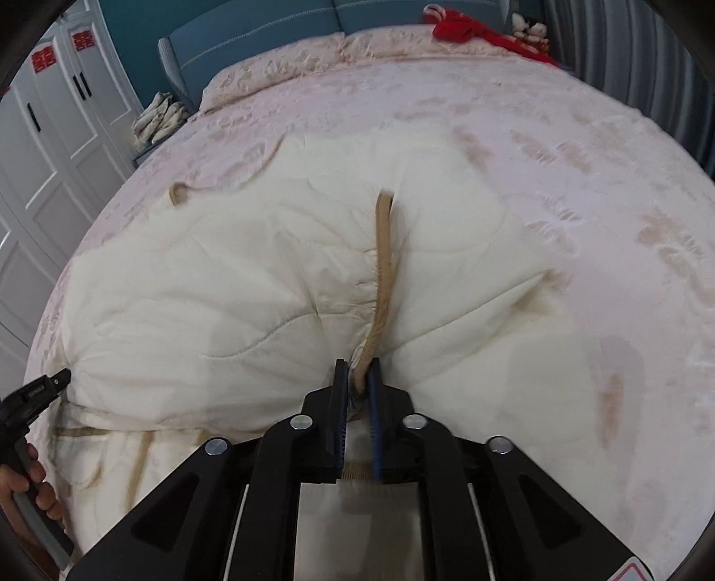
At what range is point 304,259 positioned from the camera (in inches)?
6.53

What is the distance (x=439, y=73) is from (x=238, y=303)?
2.443 ft

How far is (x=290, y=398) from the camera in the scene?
0.13 metres

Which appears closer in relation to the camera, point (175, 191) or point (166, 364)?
point (166, 364)

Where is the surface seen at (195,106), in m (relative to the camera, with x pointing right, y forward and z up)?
(-0.916, 1.059, 1.085)

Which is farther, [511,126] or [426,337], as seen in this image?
[511,126]

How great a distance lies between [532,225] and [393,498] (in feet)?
0.65

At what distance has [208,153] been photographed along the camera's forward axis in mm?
445

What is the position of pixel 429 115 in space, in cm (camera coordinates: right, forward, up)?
(10.0, 32.3, 26.5)

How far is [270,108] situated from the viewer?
1.795 feet

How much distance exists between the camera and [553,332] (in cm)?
12.0

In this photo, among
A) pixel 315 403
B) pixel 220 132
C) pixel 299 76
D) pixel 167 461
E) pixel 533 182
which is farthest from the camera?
pixel 299 76

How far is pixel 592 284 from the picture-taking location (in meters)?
0.14

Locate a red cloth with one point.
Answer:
[460,27]

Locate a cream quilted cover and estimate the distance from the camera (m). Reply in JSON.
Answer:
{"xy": [223, 291], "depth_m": 0.167}

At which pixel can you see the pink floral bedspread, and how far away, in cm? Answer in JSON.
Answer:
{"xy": [581, 178], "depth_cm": 19.9}

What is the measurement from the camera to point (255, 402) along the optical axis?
12.4cm

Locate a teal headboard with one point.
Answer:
(250, 31)

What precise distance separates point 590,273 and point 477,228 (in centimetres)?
10.0

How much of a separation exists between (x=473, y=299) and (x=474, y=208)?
5.6cm

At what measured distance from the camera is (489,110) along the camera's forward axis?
31.9cm
